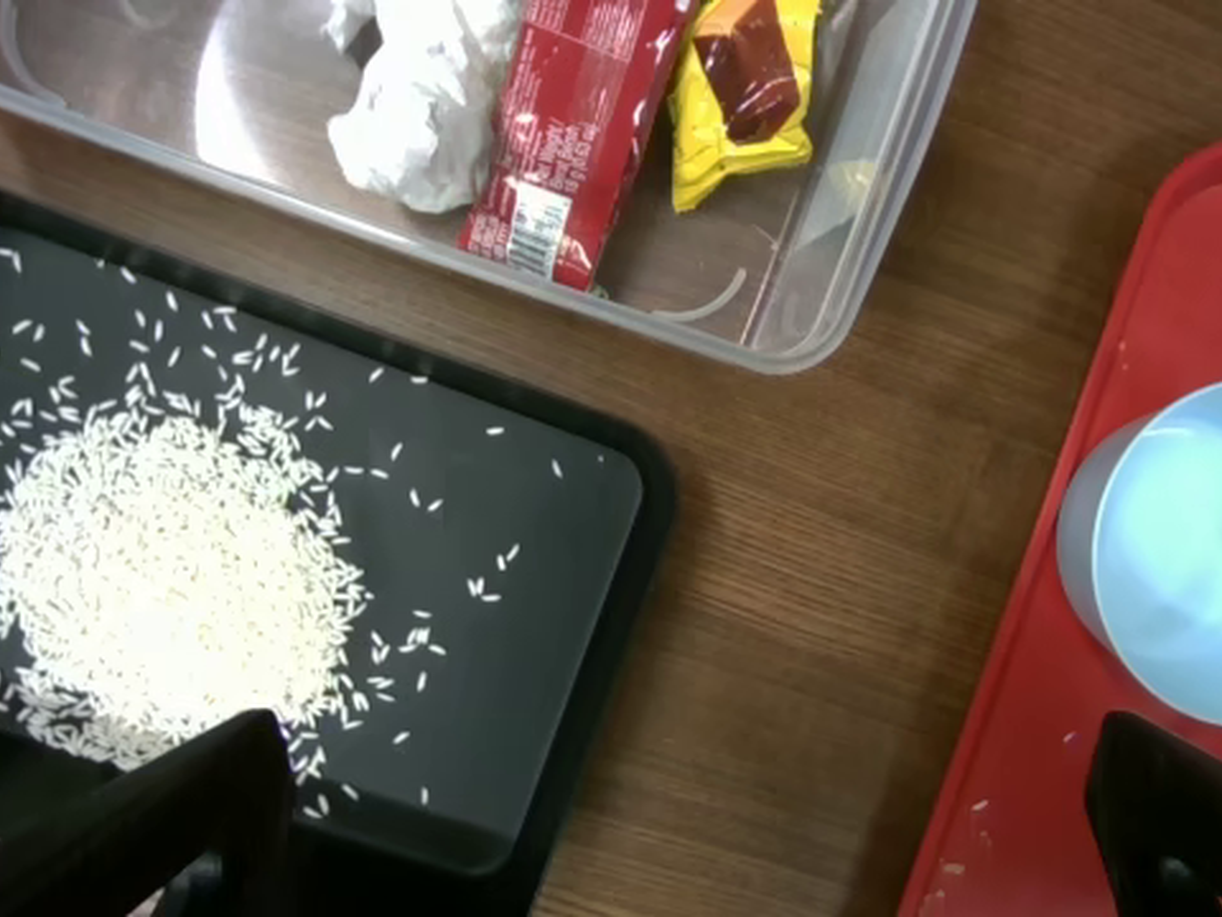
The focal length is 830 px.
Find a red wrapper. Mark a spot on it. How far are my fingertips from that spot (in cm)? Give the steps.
Where the fingertips would meet: pixel (689, 753), depth ≈ 9.5 cm
Red wrapper: pixel (596, 52), depth ≈ 25.0 cm
Forward = object depth - fingertip depth = 25.0 - 9.5 = 15.5 cm
Right of the fingertips ≈ -3.0 cm
Down from the fingertips ≈ -15.8 cm
Total distance = √(forward² + right² + down²) = √(15.5² + (-3.0)² + (-15.8)²) = 22.3 cm
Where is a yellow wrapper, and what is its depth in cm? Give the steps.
Pixel: (709, 156)
Opposite edges: (670, 102), (805, 109)
Apparent span = √((805 - 670)² + (109 - 102)²) = 135 px
Actual span ≈ 4.5 cm
Distance from the camera = focal length · actual span / apparent span = 830 · 4.5 / 135 = 27.7 cm
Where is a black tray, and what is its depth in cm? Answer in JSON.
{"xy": [449, 857], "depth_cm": 29.7}
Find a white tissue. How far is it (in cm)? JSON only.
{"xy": [408, 138], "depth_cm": 23.6}
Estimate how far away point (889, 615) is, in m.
0.315
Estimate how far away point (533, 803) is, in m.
0.299
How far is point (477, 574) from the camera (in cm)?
29.5
